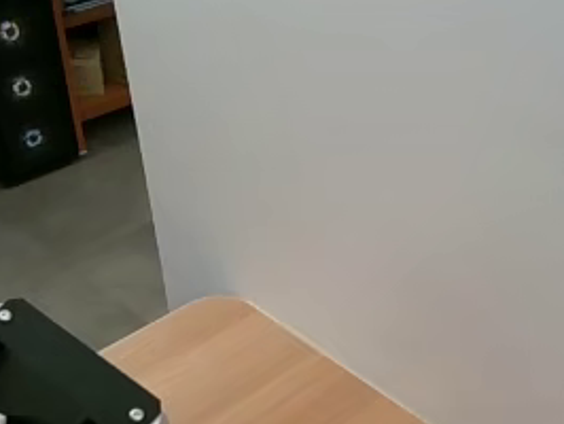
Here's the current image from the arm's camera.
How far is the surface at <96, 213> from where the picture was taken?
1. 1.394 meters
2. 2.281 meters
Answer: 2. 2.281 meters
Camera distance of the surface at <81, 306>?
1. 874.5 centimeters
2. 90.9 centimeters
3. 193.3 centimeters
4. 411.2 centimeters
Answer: 3. 193.3 centimeters
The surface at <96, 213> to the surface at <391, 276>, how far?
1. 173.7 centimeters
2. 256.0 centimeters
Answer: 1. 173.7 centimeters
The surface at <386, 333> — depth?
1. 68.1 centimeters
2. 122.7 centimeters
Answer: 1. 68.1 centimeters
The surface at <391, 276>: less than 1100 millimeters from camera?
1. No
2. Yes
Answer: 2. Yes
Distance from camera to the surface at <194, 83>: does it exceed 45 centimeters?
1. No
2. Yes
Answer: 2. Yes
